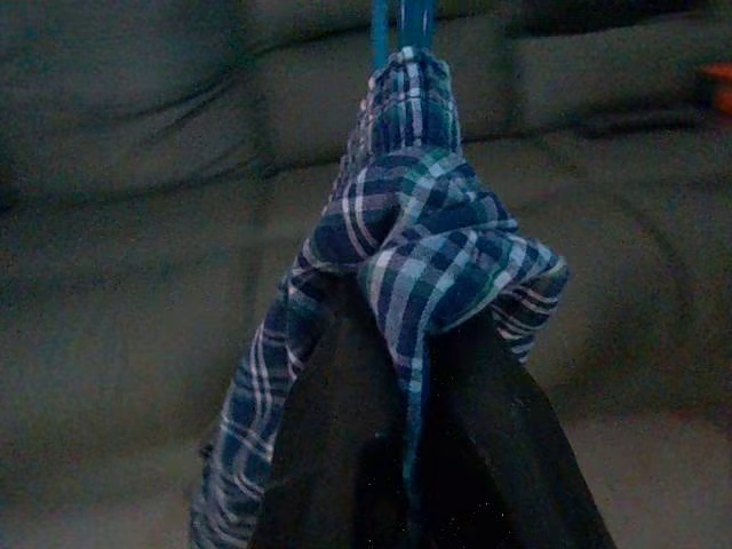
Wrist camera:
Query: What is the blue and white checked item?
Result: a plaid garment with a gathered edge
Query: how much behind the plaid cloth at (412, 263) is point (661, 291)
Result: 502 mm
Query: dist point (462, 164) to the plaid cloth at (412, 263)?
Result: 36 mm
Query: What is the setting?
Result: dim room, in front of a sofa
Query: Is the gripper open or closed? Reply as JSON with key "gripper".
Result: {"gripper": "closed"}
